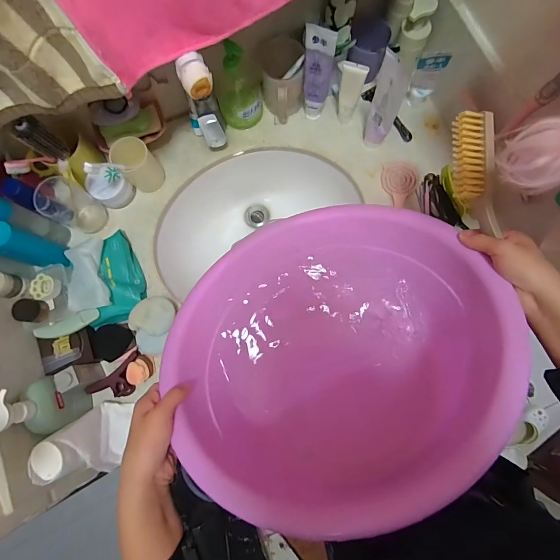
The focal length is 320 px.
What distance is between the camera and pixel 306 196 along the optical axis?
2.625 ft

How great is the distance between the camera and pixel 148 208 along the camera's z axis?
641 mm

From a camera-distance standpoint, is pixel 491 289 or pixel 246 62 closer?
pixel 491 289

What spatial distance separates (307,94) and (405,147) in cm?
22.5

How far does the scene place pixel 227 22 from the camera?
40.9cm

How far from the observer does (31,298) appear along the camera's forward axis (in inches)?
21.73

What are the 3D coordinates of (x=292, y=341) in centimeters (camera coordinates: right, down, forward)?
(2.0, 10.2, 53.3)

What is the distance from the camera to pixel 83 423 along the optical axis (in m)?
0.517

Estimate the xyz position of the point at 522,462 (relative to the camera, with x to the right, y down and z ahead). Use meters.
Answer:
(0.930, 0.699, 1.211)

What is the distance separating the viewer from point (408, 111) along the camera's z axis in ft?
2.177

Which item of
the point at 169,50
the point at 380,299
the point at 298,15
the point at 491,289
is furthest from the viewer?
the point at 298,15

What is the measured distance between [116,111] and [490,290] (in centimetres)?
63.1

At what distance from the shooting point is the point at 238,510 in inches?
11.32

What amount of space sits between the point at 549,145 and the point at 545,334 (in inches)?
7.81

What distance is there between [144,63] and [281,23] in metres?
0.291

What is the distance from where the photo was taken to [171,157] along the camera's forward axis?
2.197ft

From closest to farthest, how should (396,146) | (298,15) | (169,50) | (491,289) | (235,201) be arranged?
(491,289)
(169,50)
(298,15)
(396,146)
(235,201)

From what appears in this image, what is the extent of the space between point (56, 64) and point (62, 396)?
1.533 ft

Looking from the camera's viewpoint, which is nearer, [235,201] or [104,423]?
[104,423]

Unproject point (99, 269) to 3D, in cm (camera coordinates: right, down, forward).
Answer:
(-31.6, -1.8, 57.1)

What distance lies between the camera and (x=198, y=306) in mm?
478

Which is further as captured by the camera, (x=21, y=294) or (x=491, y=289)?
(x=21, y=294)

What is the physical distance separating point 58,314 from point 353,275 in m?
0.522
